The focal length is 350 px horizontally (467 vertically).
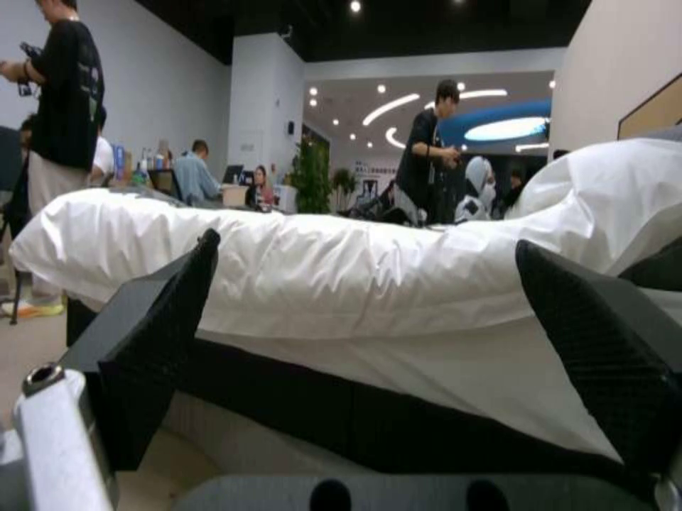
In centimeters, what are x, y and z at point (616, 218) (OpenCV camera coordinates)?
(40.8, -4.1, 50.9)

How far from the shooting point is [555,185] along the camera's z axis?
65.4cm

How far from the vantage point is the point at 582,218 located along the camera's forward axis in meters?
0.522

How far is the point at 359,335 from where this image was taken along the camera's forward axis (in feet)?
2.051

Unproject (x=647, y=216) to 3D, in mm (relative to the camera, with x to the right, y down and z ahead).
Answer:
(442, -43, 495)

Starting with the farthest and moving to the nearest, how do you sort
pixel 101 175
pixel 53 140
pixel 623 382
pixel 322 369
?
pixel 101 175 → pixel 53 140 → pixel 322 369 → pixel 623 382

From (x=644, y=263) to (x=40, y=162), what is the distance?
8.371ft

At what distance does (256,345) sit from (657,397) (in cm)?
70.1

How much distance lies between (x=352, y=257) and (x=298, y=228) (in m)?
0.135

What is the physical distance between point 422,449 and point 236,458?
470 mm

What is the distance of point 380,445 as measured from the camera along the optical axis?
0.645 metres

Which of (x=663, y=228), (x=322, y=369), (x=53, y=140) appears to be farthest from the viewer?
(x=53, y=140)

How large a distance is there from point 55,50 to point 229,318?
77.66 inches

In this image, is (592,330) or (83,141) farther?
(83,141)

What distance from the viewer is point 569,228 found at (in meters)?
0.513

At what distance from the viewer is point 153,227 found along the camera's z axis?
804mm

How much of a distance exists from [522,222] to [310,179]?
501.1cm

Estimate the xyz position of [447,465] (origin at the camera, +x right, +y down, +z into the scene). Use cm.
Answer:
(18.4, 27.5, 60.2)

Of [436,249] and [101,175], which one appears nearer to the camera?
[436,249]

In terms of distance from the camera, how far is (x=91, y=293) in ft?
2.772

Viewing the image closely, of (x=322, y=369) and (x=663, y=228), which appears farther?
(x=322, y=369)

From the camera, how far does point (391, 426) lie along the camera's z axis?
63.4 centimetres

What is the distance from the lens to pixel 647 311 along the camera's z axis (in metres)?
0.081
